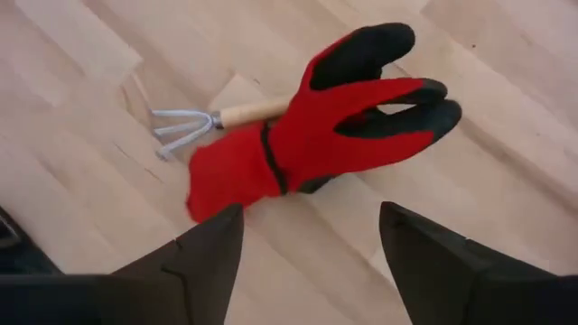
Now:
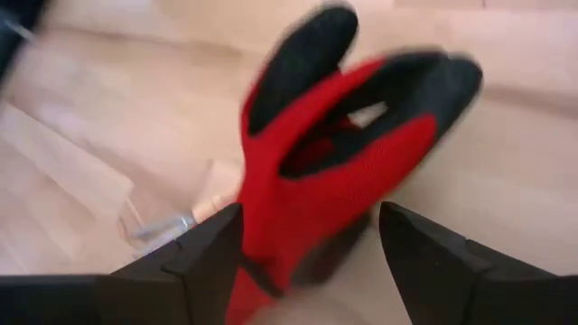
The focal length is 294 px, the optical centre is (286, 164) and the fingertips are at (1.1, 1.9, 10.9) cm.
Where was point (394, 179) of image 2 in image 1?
[395, 160]
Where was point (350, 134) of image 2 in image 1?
[378, 115]
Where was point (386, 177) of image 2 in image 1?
[395, 157]
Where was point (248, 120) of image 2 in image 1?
[311, 76]
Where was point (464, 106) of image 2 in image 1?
[446, 132]
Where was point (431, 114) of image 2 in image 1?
[431, 132]
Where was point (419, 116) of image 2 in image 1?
[425, 131]
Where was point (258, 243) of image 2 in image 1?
[294, 162]
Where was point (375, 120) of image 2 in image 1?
[396, 113]
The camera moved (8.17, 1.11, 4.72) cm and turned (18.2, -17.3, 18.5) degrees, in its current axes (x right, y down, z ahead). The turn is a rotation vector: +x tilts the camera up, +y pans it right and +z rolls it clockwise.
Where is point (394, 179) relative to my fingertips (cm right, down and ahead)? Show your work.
Match in image 1: (395, 160)
Lens distortion: small
Corrected for the turn = (395, 160) rotated by (-18.2, 17.3, -18.5) degrees = (525, 204)
Shift in x = 525 - 394 = 131 px
Pixels from centre = 525 - 286 = 239 px
Depth = (focal length × move right - pixels from centre × move ahead) / shift = (294 × 8.17 - 239 × 4.72) / 131 = (2401.98 - 1128.08) / 131 = 1273.9 / 131 = 9.7 cm
Right of the camera = (x - centre x) × depth / focal length = (394 - 286) × 9.7 / 294 = 3.6 cm
Down from the camera = (y - centre y) × depth / focal length = (179 - 164) × 9.7 / 294 = 0.5 cm
From the fingertips = (right, down, depth) - fingertips = (3.6, 0.5, 9.7) - (1.1, 1.9, 10.9) = (2.5, -1.4, -1.2) cm
Would closing now pinch that exact spot? maybe
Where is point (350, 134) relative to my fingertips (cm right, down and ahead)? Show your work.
Match in image 1: (378, 115)
Lens distortion: small
Corrected for the turn = (378, 115) rotated by (-18.2, 17.3, -18.5) degrees = (477, 162)
Shift in x = 477 - 350 = 127 px
Pixels from centre = 477 - 286 = 191 px
Depth = (focal length × move right - pixels from centre × move ahead) / shift = (294 × 8.17 - 191 × 4.72) / 127 = (2401.98 - 901.52) / 127 = 1500.46 / 127 = 11.8 cm
Right of the camera = (x - centre x) × depth / focal length = (350 - 286) × 11.8 / 294 = 2.6 cm
Down from the camera = (y - centre y) × depth / focal length = (134 - 164) × 11.8 / 294 = -1.2 cm
From the fingertips = (right, down, depth) - fingertips = (2.6, -1.2, 11.8) - (1.1, 1.9, 10.9) = (1.5, -3.1, 0.9) cm
Would closing now pinch that exact spot? no
